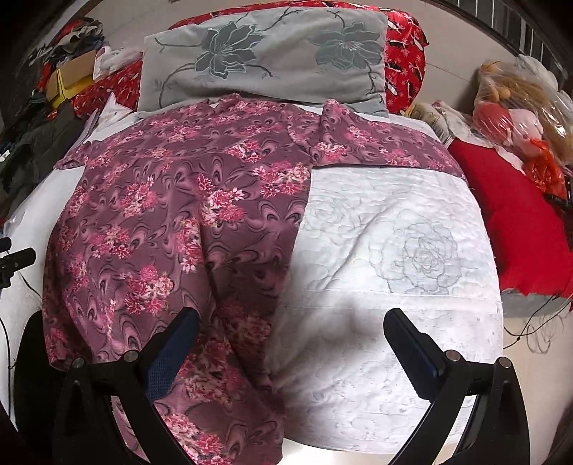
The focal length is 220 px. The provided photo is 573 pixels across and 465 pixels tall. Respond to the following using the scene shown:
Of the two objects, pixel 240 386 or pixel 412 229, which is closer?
pixel 240 386

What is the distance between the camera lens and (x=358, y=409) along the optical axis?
0.141 m

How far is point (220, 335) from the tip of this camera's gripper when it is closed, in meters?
0.066

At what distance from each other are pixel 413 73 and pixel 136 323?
72.8cm

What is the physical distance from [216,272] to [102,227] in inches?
7.01

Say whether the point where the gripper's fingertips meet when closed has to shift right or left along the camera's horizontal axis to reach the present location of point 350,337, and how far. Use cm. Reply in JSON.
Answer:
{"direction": "right", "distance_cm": 4.8}

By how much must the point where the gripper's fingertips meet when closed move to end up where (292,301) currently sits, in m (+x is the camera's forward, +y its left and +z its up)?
(0.050, -0.001, -0.012)

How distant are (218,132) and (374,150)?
0.245m

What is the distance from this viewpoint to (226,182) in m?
0.241

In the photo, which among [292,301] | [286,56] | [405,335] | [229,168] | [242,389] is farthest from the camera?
[286,56]

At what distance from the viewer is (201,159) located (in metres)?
0.227

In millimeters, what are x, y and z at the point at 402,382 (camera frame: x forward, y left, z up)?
(143, -96, -119)

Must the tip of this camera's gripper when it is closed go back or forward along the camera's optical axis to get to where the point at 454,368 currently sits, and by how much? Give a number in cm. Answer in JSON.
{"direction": "back", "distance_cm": 7.7}

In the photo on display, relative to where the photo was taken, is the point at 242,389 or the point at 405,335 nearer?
the point at 405,335

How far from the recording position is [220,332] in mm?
151

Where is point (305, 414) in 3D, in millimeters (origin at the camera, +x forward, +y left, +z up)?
(147, -13, -147)

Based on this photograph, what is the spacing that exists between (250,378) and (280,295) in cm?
7.5

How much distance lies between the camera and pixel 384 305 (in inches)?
6.88

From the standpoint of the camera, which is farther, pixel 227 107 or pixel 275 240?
pixel 227 107

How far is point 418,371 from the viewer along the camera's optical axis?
0.066m

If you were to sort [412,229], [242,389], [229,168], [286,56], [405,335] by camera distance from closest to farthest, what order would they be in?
[405,335] < [242,389] < [412,229] < [229,168] < [286,56]

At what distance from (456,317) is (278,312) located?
0.175 metres

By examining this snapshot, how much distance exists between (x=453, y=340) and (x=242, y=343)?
7.63 inches

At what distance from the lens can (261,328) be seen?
163mm

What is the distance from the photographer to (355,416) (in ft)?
0.452

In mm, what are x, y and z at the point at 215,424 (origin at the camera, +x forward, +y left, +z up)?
(108, 53, -127)

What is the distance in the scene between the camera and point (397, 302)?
0.175 metres
